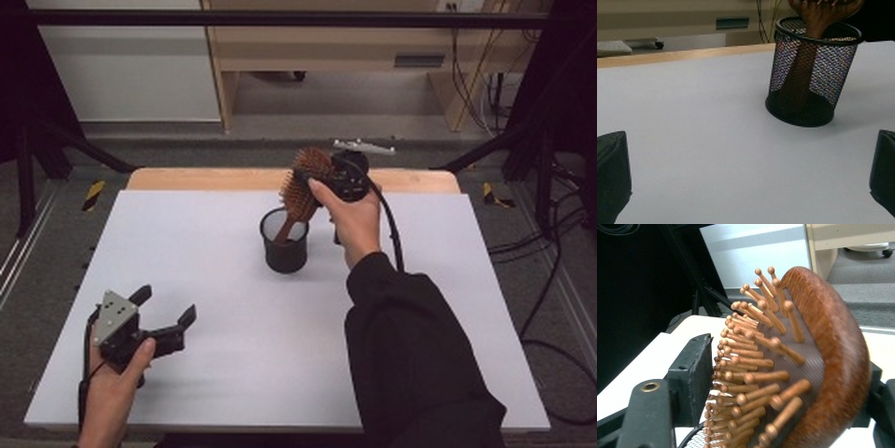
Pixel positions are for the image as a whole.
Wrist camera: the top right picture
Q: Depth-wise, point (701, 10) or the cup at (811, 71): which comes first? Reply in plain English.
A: The cup at (811, 71) is nearer.
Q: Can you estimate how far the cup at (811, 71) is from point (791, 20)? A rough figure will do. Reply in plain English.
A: I get 3in.
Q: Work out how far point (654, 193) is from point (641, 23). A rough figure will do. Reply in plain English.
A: Roughly 53in in a straight line.
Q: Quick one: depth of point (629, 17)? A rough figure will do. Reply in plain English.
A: The depth is 52in.
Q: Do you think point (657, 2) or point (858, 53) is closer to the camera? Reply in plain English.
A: It's point (858, 53).
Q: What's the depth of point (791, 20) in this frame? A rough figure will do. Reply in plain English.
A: Maybe 13in.
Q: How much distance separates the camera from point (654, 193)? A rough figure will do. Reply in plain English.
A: I'd estimate 8in.
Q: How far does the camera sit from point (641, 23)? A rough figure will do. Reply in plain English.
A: Looks like 53in.
